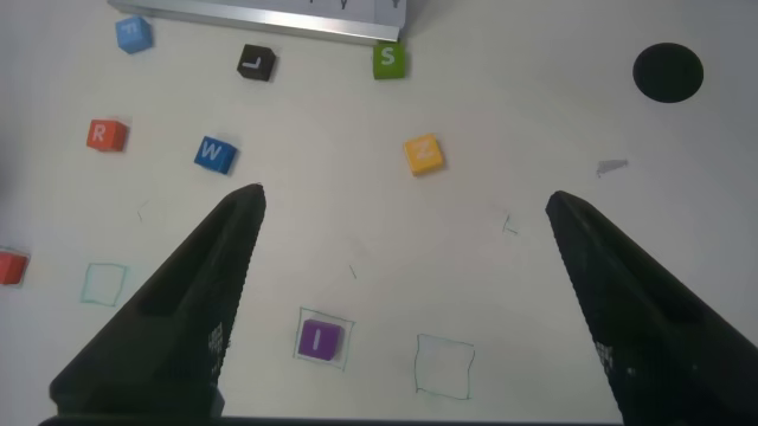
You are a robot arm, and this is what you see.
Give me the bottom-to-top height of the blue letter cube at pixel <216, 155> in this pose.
0.6 in
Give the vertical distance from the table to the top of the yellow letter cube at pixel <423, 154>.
0.7 in
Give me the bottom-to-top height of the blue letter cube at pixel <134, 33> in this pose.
0.6 in
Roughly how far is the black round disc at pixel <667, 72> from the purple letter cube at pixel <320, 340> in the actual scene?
15.7 in
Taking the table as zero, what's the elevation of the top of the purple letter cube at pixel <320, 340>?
0.6 in
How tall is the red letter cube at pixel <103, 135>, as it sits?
0.6 in
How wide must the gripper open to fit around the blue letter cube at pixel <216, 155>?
1.3 in
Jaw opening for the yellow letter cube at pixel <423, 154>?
1.2 in
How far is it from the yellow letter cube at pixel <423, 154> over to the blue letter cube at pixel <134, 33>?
13.3 in
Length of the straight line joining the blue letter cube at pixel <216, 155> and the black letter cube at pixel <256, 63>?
4.0 in
